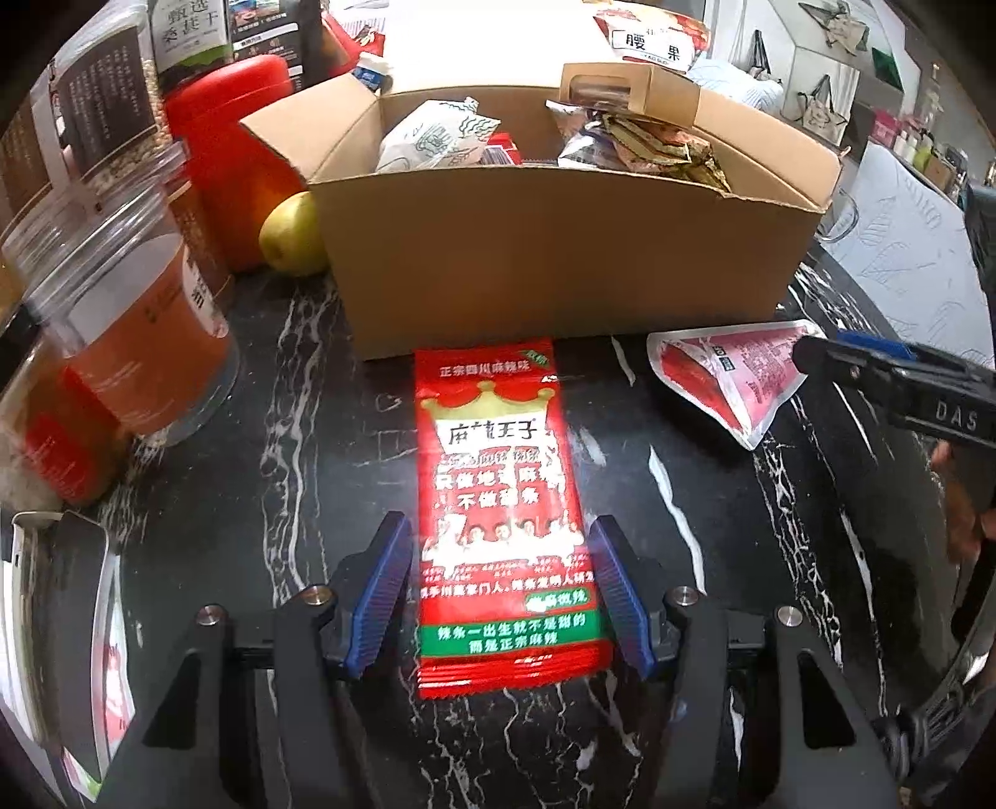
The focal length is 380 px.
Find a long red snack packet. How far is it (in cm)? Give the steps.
Position in the image: (504, 516)
Edge pixels: (418, 526), (581, 510)
Size in pixels = √((581 − 418)² + (526 − 510)²) = 164 px
True size ≈ 5.3 cm
Distance from the camera = focal length × true size ÷ size in pixels = 380 × 5.3 ÷ 164 = 12.3 cm
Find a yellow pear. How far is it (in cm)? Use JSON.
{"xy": [295, 234], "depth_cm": 17.3}
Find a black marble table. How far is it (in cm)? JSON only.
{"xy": [298, 435], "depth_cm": 14.7}
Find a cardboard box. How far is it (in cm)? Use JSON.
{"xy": [579, 247], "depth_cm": 12.9}
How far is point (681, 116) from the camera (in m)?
0.158
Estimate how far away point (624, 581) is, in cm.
8.2
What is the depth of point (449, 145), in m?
0.173
